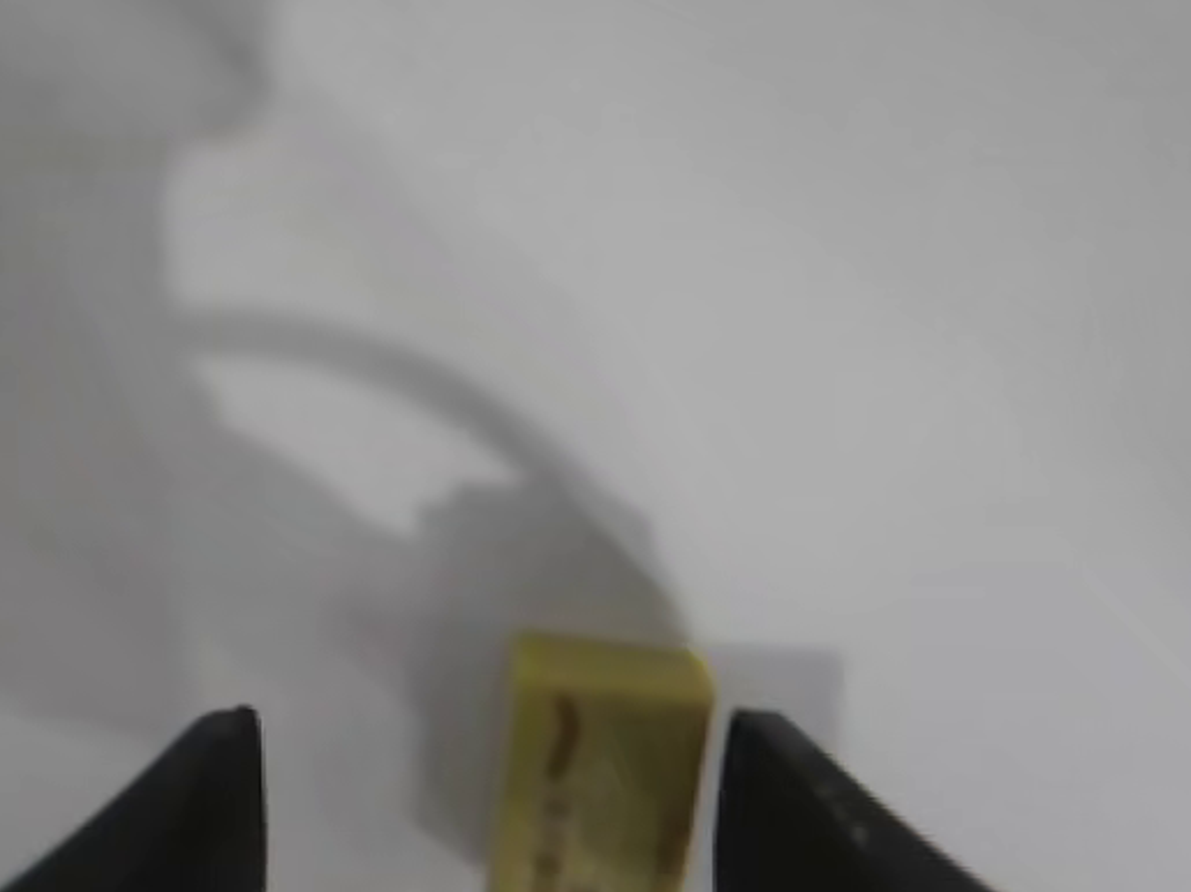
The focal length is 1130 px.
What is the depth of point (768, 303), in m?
0.117
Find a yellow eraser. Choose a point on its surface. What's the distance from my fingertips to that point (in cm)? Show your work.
Where the fingertips would meet: at (485, 788), depth ≈ 12.0 cm
Yellow eraser: at (609, 726), depth ≈ 11.7 cm
Forward = object depth - fingertip depth = 11.7 - 12.0 = -0.3 cm
Right of the fingertips ≈ 1.3 cm
Down from the fingertips ≈ -0.7 cm
Straight-line distance = sqrt(forward^2 + right^2 + down^2) = sqrt((-0.3)^2 + 1.3^2 + (-0.7)^2) = 1.5 cm
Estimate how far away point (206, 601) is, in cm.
12.7
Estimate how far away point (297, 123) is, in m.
0.115
